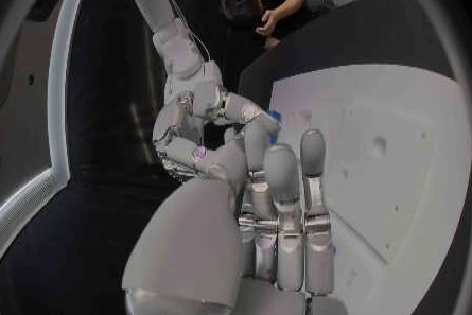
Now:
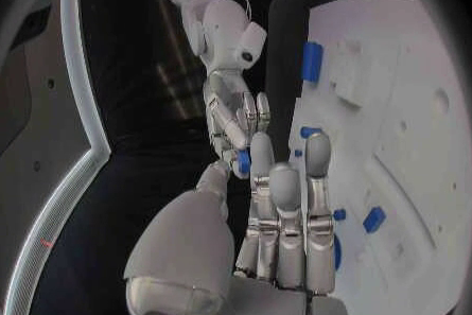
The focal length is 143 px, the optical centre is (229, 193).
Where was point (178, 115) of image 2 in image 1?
[143, 157]
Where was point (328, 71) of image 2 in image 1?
[284, 134]
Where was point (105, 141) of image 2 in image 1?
[66, 165]
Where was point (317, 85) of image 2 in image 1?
[274, 146]
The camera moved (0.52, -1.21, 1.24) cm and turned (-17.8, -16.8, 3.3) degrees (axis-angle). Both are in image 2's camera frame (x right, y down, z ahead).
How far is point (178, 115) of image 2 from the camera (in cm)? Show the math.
In image 1: (143, 157)
Lens distortion: too large to triangulate
Estimated depth ≈ 128.0 cm
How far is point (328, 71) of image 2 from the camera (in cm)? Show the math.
In image 1: (284, 134)
Lens distortion: too large to triangulate
Estimated depth ≈ 17.3 cm
